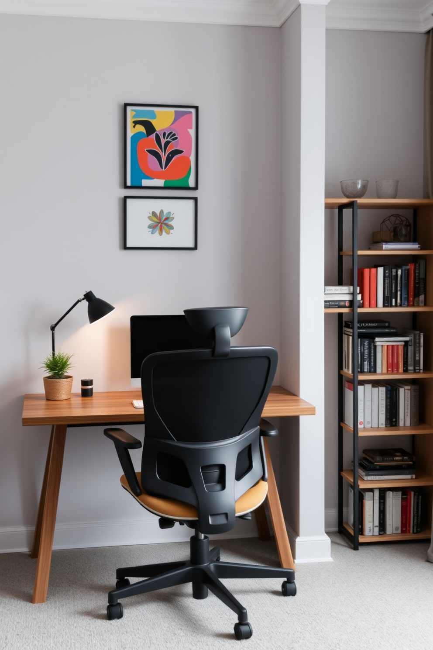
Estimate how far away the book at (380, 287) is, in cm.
295.1
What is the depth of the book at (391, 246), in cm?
293.0
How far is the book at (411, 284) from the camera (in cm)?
298.4
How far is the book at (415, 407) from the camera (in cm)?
305.3
